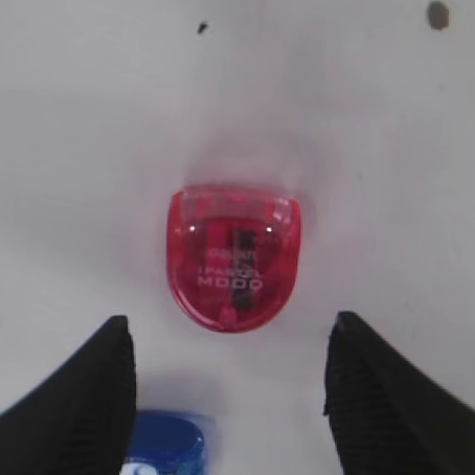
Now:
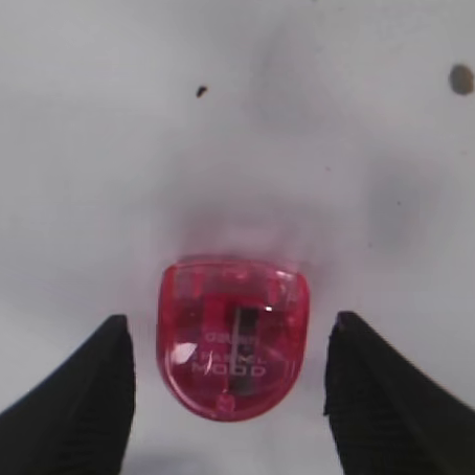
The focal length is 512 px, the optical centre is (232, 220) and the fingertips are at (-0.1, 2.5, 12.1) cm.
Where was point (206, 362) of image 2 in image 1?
[210, 276]
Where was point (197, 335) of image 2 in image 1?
[201, 251]
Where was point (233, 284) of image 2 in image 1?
[234, 209]
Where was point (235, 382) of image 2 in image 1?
[236, 295]
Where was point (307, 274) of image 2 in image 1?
[299, 200]
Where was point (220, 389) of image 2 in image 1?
[223, 302]
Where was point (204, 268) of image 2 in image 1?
[208, 194]
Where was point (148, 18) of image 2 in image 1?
out of view
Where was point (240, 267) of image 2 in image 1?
[240, 193]
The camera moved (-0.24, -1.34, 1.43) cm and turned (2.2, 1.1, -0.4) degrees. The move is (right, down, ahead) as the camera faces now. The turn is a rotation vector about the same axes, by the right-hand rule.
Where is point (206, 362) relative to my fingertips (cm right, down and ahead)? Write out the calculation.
Same point in image 1: (210, 276)
Lens distortion: small
With the camera's turn undone = (210, 276) rotated by (-2.2, -1.1, 0.4) degrees = (200, 296)
Parallax in y = 296 - 362 = -66 px
Pixels from centre = 296 - 220 = 76 px
Depth = (focal length × move down - pixels from centre × move ahead) / parallax = (512 × (-1.34) - 76 × 1.43) / (-66) = (-686.08 - 108.68) / (-66) = -794.76 / (-66) = 12.0 cm
Right of the camera = (x - centre x) × depth / focal length = (206 - 232) × 12.0 / 512 = -0.6 cm
Down from the camera = (y - centre y) × depth / focal length = (362 - 220) × 12.0 / 512 = 3.3 cm
Offset = (right, down, depth) - fingertips = (-0.6, 3.3, 12.0) - (-0.1, 2.5, 12.1) = (-0.5, 0.8, -0.1) cm
If I closed now, would that point be between the fingertips? yes
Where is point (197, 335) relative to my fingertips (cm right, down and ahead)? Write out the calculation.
Same point in image 1: (201, 251)
Lens distortion: small
With the camera's turn undone = (201, 251) rotated by (-2.2, -1.1, 0.4) degrees = (191, 271)
Parallax in y = 271 - 335 = -64 px
Pixels from centre = 271 - 220 = 51 px
Depth = (focal length × move down - pixels from centre × move ahead) / parallax = (512 × (-1.34) - 51 × 1.43) / (-64) = (-686.08 - 72.93) / (-64) = -759.01 / (-64) = 11.9 cm
Right of the camera = (x - centre x) × depth / focal length = (197 - 232) × 11.9 / 512 = -0.8 cm
Down from the camera = (y - centre y) × depth / focal length = (335 - 220) × 11.9 / 512 = 2.7 cm
Offset = (right, down, depth) - fingertips = (-0.8, 2.7, 11.9) - (-0.1, 2.5, 12.1) = (-0.7, 0.2, -0.2) cm
If I closed now, would that point be between the fingertips? yes
